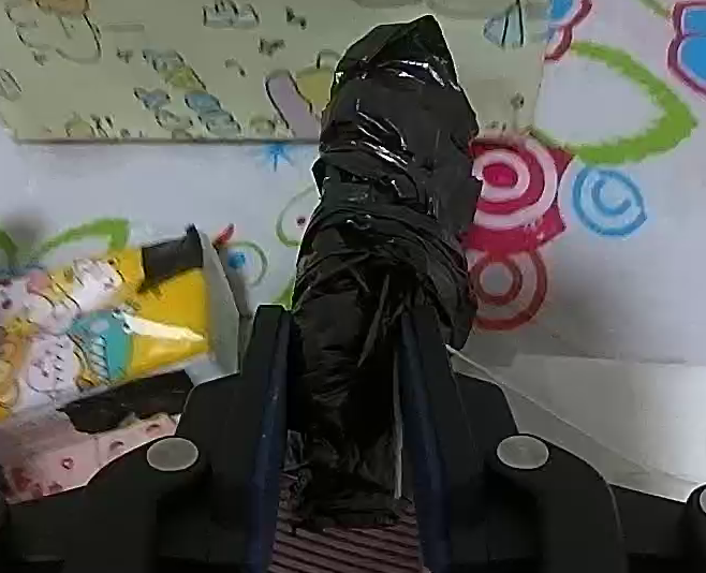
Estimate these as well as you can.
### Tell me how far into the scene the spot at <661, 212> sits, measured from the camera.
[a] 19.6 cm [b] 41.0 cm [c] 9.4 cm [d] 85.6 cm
[a] 19.6 cm

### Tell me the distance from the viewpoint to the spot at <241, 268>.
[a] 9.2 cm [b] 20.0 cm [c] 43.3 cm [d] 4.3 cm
[b] 20.0 cm

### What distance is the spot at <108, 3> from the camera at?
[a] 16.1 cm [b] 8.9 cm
[a] 16.1 cm

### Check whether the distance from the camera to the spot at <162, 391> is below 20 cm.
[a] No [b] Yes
[b] Yes

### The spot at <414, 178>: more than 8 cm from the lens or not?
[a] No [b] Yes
[b] Yes

